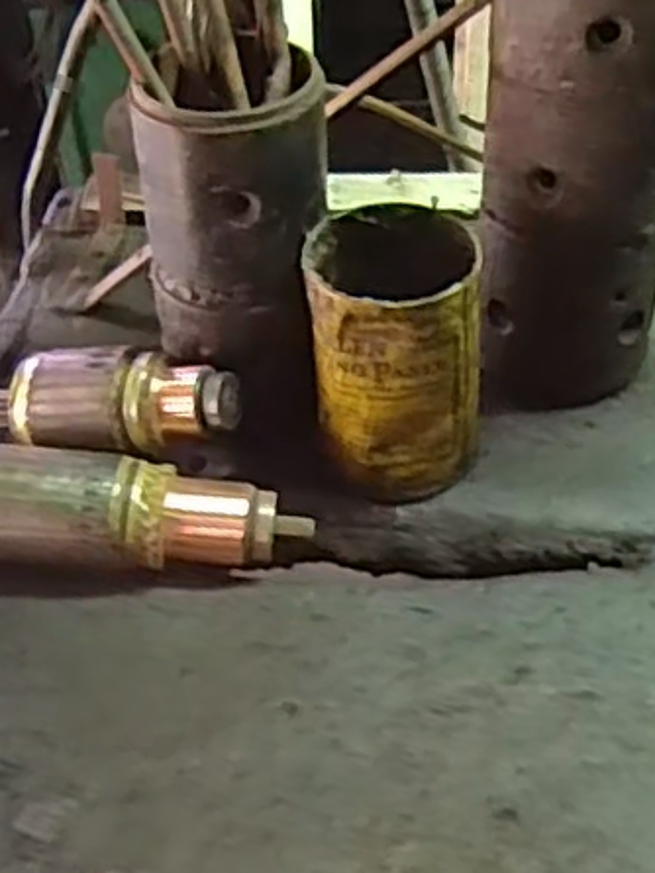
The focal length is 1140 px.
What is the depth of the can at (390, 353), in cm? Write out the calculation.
Edge pixels: (392, 203), (390, 501)
Physical size ≈ 13.5 cm
Size in the image = √((392 - 390)² + (501 - 203)²) = 298 px
Depth = focal length · physical size / size in the image = 1140 · 13.5 / 298 = 51.6 cm
